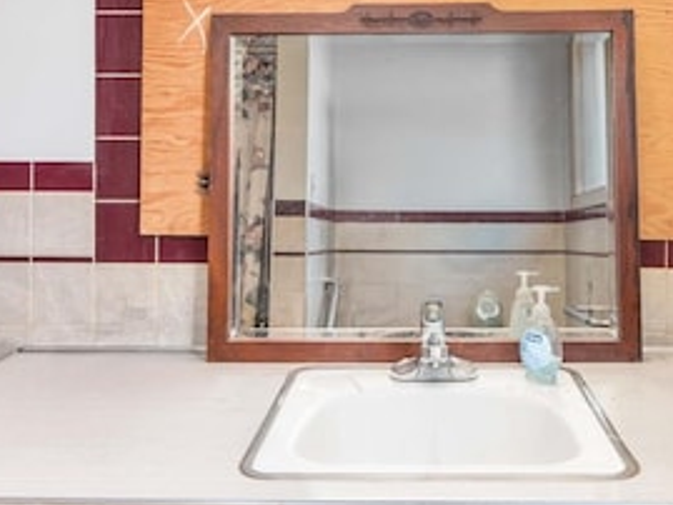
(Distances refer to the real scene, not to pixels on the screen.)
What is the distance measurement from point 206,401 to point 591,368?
0.69 m

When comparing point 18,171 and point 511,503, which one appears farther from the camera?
point 18,171

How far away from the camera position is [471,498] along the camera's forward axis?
1.13 metres

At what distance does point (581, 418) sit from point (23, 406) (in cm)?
87

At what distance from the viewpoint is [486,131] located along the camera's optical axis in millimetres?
1740

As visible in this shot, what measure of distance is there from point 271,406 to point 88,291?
0.55 m

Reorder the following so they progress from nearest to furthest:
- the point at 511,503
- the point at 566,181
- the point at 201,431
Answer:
the point at 511,503 < the point at 201,431 < the point at 566,181

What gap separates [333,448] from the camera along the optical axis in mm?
1578

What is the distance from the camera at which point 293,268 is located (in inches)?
71.2

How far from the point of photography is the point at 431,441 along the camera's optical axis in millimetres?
1604

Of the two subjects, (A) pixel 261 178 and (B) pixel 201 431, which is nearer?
(B) pixel 201 431

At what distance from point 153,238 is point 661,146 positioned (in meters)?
0.99

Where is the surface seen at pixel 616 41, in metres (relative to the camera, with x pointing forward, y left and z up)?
(1.71, -0.53, 0.40)

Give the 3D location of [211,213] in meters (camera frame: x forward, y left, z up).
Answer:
(1.80, 0.23, 0.08)

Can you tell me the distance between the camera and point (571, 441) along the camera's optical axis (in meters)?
1.41

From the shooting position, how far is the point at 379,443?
1.61 metres

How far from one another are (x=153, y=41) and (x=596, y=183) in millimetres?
885

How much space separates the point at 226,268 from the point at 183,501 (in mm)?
693

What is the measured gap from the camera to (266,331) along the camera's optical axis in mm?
1813

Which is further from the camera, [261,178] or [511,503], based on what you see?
[261,178]

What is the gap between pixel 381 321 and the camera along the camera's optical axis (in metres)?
1.79

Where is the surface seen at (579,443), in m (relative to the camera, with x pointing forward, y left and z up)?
(1.35, -0.35, -0.27)

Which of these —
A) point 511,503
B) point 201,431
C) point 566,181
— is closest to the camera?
point 511,503
